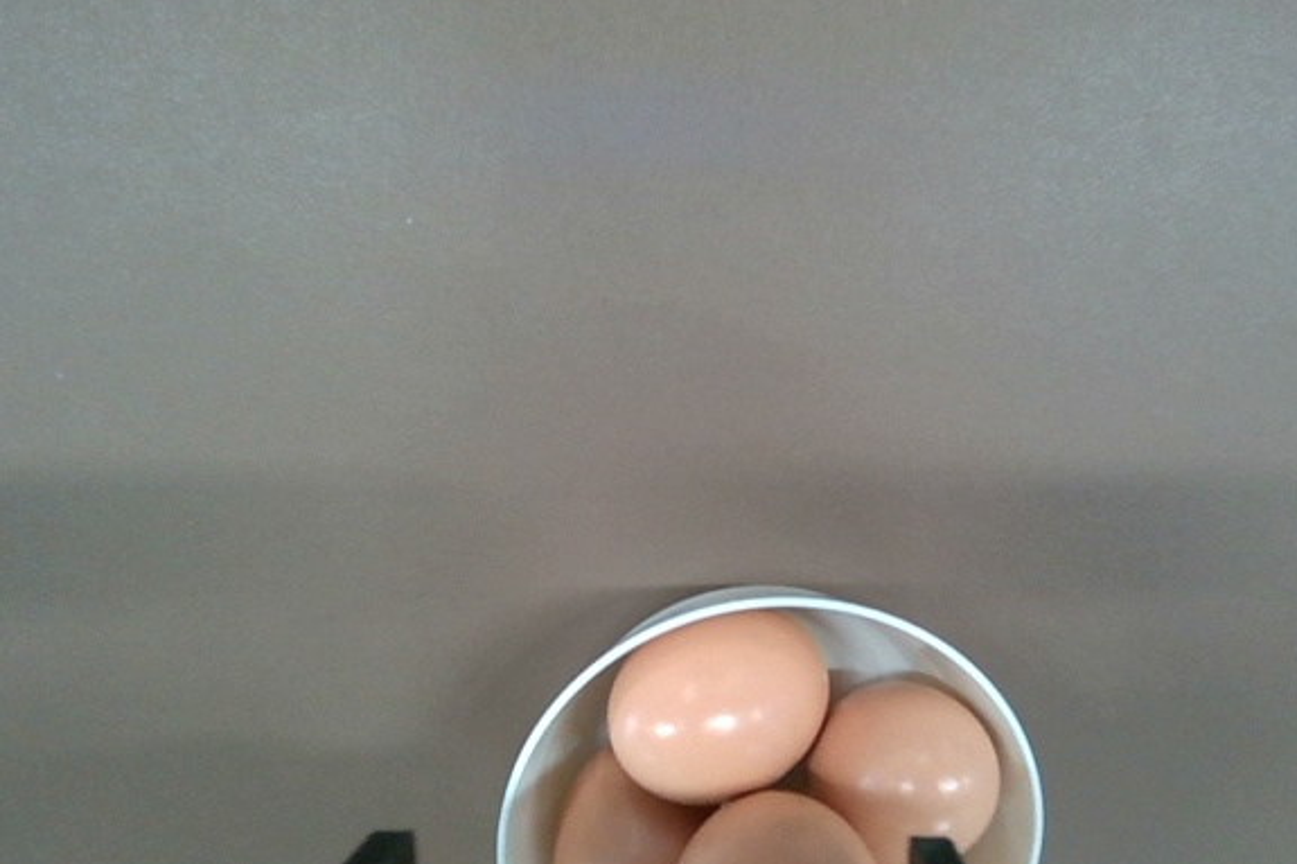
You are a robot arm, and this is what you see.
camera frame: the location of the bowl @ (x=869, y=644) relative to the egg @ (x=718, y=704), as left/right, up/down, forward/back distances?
3.5 centimeters to the right, then 0.9 centimeters up, then 2.6 centimeters forward.
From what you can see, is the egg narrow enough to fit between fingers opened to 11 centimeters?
Yes.
